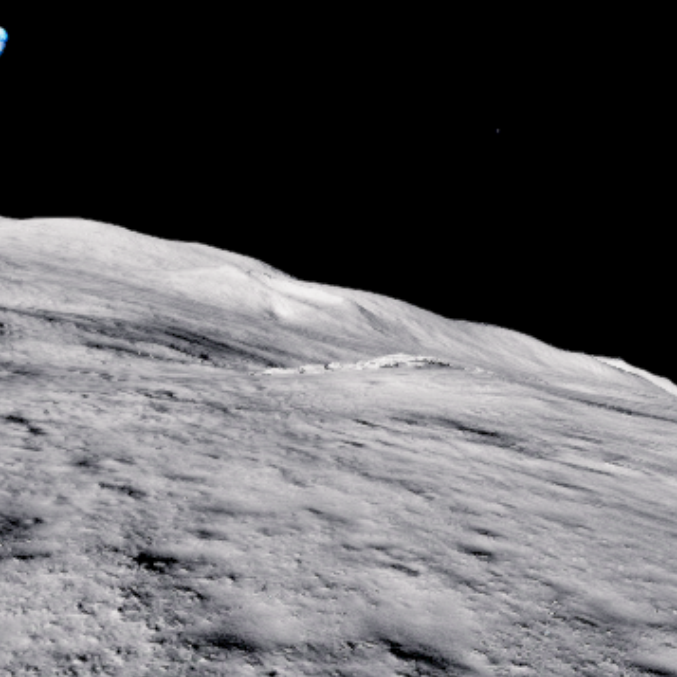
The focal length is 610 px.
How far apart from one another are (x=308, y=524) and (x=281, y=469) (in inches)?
143

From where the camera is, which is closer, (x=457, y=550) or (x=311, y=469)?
(x=457, y=550)

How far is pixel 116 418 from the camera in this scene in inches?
732

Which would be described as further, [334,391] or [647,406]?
[647,406]

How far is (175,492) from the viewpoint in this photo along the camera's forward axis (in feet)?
36.2

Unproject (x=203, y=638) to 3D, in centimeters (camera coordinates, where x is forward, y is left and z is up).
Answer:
(614, 113, -269)

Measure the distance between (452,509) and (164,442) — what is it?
745cm

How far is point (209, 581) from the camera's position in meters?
7.41

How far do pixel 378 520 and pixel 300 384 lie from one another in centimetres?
1966

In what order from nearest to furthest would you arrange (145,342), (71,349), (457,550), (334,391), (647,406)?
(457,550), (334,391), (647,406), (71,349), (145,342)

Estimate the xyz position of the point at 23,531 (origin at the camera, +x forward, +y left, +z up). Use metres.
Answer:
(8.77, 3.81, -2.38)

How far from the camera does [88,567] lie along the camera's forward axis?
767 cm

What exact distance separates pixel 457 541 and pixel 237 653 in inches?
166

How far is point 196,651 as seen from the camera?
5.91 metres

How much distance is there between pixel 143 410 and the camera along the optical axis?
67.0ft

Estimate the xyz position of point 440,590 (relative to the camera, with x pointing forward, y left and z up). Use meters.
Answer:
(7.35, -1.27, -2.94)

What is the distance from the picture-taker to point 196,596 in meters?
7.01

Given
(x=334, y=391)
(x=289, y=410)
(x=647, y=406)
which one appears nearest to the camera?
(x=289, y=410)

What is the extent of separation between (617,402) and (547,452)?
23.6m

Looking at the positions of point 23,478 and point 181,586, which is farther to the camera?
point 23,478

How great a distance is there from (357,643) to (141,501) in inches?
211

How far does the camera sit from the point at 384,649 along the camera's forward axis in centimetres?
598

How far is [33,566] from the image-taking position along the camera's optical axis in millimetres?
7670
